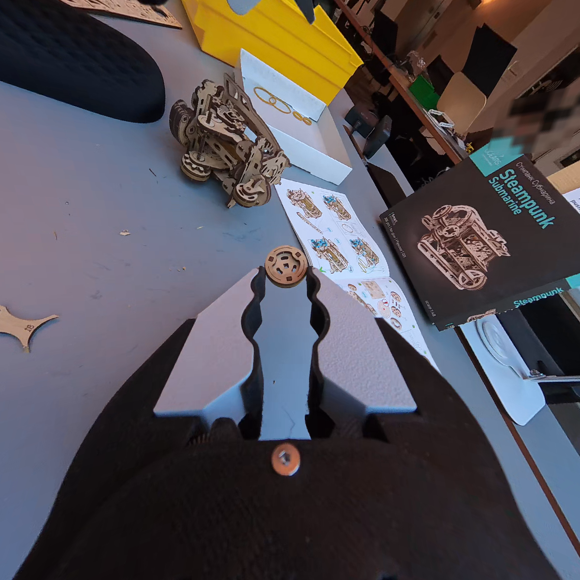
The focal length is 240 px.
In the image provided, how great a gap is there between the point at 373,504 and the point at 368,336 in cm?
4.9

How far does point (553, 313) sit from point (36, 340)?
4.436 feet

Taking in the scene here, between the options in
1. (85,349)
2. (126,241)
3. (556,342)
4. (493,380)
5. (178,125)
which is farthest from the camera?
(556,342)

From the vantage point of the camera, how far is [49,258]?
146 mm

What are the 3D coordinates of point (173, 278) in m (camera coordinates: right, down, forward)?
(-0.086, -0.008, 0.180)

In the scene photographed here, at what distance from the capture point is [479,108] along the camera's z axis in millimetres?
1562

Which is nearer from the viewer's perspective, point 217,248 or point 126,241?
point 126,241

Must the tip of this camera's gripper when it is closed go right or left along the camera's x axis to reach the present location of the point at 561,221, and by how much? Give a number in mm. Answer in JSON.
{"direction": "right", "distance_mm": 287}

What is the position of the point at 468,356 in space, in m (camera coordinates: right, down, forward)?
(0.257, 0.095, 0.350)

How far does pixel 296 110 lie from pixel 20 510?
0.56 meters

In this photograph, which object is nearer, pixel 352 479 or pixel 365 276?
pixel 352 479

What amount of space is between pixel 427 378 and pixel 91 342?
0.17 m

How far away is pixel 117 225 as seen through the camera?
0.580 feet

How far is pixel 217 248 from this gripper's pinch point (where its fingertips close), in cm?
9.0

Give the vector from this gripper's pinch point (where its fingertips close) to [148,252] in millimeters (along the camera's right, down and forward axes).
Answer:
(-103, -15, 26)

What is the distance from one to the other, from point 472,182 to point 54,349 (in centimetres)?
44.1

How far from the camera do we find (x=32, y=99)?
18.8 cm

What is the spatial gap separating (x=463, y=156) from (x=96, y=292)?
218.5 centimetres

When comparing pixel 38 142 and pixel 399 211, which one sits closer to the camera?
pixel 38 142

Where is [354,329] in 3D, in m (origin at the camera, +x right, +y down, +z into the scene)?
(0.024, 0.014, 0.089)

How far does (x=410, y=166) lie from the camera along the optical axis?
2127mm

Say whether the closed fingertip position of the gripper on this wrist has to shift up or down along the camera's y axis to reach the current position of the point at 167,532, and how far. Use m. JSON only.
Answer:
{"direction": "down", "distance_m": 0.054}

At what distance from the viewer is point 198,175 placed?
219mm

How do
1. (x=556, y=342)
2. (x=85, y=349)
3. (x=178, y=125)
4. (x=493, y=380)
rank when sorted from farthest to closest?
(x=556, y=342), (x=493, y=380), (x=178, y=125), (x=85, y=349)

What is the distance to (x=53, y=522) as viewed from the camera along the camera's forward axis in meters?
0.04

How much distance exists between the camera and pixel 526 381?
39.8 centimetres

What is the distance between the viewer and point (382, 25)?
72.50 inches
